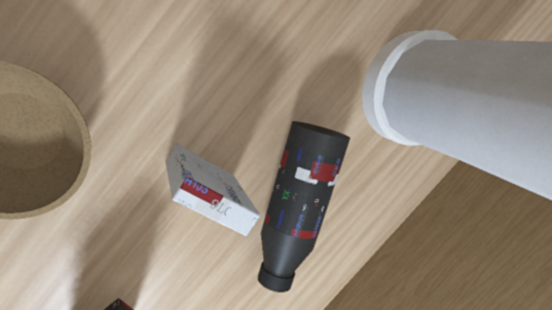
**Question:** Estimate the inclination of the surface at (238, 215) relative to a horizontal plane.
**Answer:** 0°

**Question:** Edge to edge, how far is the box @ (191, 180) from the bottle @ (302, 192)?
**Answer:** 1.1in

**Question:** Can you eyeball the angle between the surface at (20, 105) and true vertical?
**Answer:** 90°

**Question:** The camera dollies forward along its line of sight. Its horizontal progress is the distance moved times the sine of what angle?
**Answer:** 25°

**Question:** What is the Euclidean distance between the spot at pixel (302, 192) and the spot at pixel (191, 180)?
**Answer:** 3.7in

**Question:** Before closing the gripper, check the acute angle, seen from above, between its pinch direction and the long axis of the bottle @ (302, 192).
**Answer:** 75°

